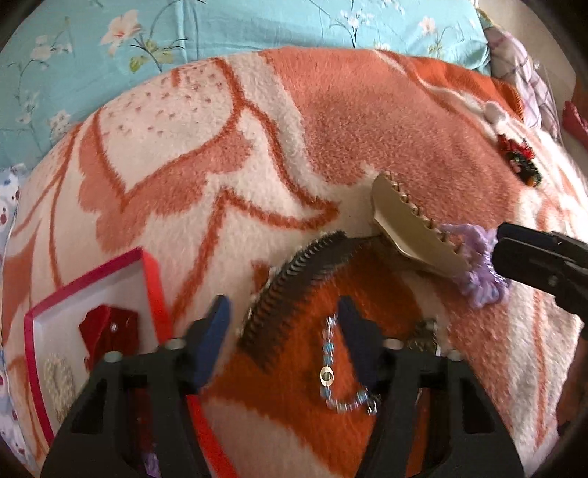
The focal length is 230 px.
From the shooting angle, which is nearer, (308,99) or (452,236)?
(452,236)

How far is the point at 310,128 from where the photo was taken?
9.02 inches

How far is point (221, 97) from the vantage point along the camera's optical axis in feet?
0.752

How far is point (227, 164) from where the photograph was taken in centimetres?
20.8

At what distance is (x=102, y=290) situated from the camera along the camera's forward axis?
0.147 m

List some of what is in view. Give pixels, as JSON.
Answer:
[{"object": "blue-beaded bracelet", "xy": [331, 371]}]

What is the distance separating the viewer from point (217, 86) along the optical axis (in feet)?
0.736

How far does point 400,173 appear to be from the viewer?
7.82 inches

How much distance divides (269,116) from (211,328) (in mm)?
235

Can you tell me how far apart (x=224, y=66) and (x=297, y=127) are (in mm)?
128

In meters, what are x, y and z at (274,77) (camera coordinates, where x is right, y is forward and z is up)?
(-0.011, 0.230, 0.205)

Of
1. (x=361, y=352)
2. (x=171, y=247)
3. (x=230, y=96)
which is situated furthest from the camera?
(x=230, y=96)

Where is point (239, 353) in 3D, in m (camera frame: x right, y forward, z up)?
(-0.029, 0.136, -0.074)

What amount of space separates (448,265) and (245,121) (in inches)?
9.60

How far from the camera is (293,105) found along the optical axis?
0.781 ft

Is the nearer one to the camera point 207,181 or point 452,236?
point 452,236

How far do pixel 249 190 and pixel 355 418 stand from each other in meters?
0.203

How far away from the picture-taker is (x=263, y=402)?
11.9 centimetres
